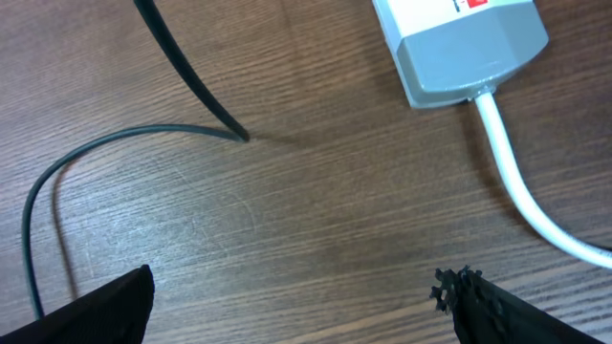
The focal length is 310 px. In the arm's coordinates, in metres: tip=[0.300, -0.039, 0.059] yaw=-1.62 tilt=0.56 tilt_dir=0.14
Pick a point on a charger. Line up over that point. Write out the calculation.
Charger: at (462, 42)
Going straight down, the gripper lands at: (318, 253)
Error right in the image ≈ 0.070 m
Error up in the image ≈ 0.103 m
Image right, in the arm's axes = (cos(yaw), sin(yaw)) = (cos(-1.62), sin(-1.62)) = (-0.049, -0.999)
Image up, in the arm's axes = (-sin(yaw), cos(yaw)) = (0.999, -0.049)
Move = error right × image right + error up × image up = 0.070 × (-0.049, -0.999) + 0.103 × (0.999, -0.049) = (0.099, -0.075) m
Target = tip + move = (0.300, -0.039) + (0.099, -0.075) = (0.399, -0.114) m
Length of the move = √(0.099² + (-0.075)²) = 0.124 m
Lined up to begin with (within 0.02 m)? 0.124 ≥ 0.02, so no
